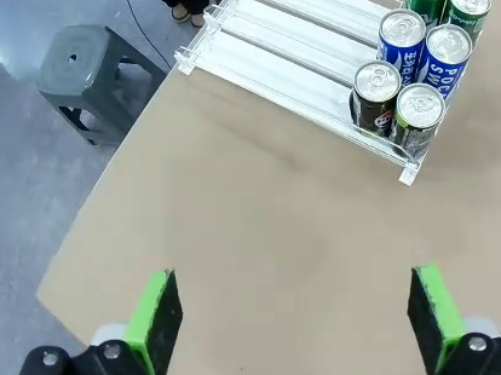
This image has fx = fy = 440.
Suppose something hits the black can located at (379, 80) on the side next to the green can located at (467, 7). Does the black can located at (379, 80) move right or left in the image? Answer: Left
Once the image is turned upside down by a half-turn rotation, is the green can located at (467, 7) on the left or right of the black can located at (379, 80)? Answer: Left
